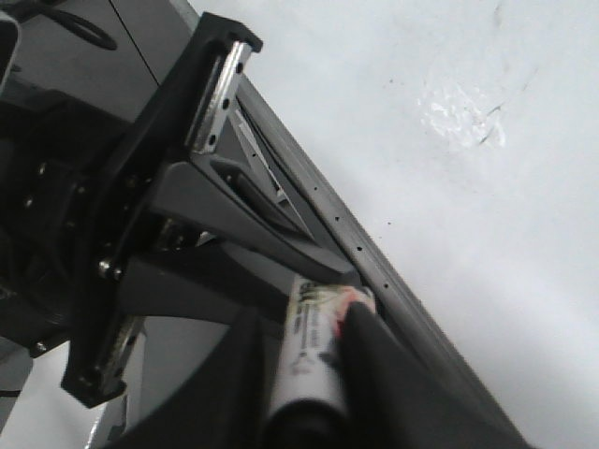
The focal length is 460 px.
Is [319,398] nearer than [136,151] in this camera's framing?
Yes

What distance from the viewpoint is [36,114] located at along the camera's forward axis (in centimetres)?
17.2

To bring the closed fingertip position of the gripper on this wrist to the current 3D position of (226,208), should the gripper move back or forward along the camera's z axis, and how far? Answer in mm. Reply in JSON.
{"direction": "forward", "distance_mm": 30}

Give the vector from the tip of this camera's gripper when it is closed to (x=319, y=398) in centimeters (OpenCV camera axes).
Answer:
(0.2, 0.3, -3.0)

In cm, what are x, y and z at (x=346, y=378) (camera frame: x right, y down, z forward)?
(0.9, 3.5, 9.7)

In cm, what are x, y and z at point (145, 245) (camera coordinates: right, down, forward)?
(-5.6, 1.1, 16.5)

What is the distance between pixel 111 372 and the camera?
17.9 centimetres

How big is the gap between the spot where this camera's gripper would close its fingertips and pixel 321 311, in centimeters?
0.8

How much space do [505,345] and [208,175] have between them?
0.17 m

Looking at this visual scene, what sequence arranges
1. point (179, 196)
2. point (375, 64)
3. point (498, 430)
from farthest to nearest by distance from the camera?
point (375, 64)
point (179, 196)
point (498, 430)

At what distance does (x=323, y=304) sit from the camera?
0.414 ft

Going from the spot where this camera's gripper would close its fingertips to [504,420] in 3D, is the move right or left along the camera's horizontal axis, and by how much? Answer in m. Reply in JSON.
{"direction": "right", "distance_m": 0.028}

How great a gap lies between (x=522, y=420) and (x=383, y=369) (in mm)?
24

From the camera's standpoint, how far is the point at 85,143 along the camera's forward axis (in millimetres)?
163

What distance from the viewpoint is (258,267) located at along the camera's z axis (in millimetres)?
160

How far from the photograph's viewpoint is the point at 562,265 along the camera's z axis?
0.708 ft

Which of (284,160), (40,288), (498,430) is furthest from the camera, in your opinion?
(284,160)

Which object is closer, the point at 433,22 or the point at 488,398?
the point at 488,398

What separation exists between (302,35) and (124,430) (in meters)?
0.35

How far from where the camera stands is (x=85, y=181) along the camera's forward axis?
156 mm

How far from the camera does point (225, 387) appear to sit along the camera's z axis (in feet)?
0.25

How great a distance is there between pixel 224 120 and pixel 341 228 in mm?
163

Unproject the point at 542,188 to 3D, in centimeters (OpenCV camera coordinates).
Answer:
(11.6, -1.3, 22.4)

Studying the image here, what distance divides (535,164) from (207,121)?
16.1cm

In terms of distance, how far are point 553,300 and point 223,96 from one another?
0.580 ft

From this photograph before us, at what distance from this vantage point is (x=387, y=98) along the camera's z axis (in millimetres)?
297

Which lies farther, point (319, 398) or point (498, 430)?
point (319, 398)
